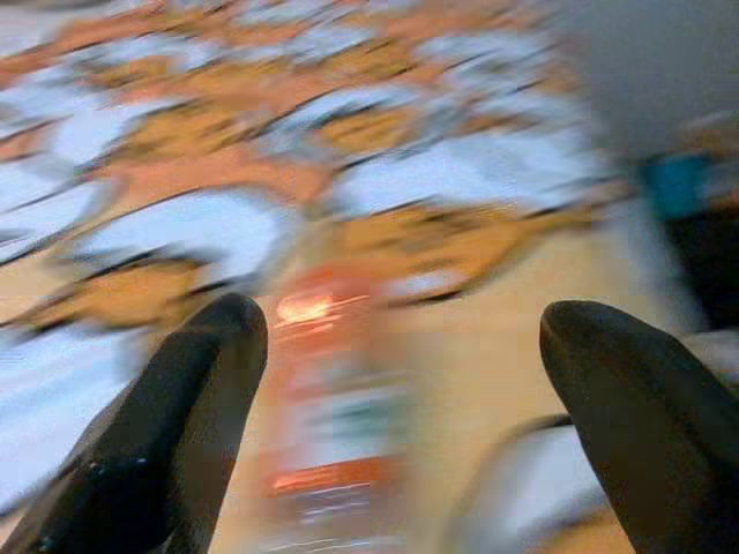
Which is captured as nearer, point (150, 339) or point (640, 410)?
point (640, 410)

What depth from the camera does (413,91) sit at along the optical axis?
494 millimetres

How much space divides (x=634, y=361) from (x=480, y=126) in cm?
38.1

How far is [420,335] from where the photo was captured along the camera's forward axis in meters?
0.225

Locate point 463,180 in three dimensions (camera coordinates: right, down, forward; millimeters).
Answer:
(70, -68, 347)

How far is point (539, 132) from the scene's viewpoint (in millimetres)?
415

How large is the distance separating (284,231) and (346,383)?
13.3 centimetres

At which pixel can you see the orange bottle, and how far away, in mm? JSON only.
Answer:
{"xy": [323, 404], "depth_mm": 190}

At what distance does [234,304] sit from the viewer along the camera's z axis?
0.098 metres

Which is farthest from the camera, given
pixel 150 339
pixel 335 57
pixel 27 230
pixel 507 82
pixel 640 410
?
pixel 335 57

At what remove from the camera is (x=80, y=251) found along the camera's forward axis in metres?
0.289

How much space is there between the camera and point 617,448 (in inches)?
3.12

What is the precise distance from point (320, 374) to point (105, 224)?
0.671 feet

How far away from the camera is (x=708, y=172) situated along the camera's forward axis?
2.793 ft

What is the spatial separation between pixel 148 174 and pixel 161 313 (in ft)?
0.553

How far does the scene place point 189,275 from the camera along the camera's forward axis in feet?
0.879

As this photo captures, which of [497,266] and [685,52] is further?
[685,52]

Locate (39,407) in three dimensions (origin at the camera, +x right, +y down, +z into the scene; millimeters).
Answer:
(-143, 59, 204)
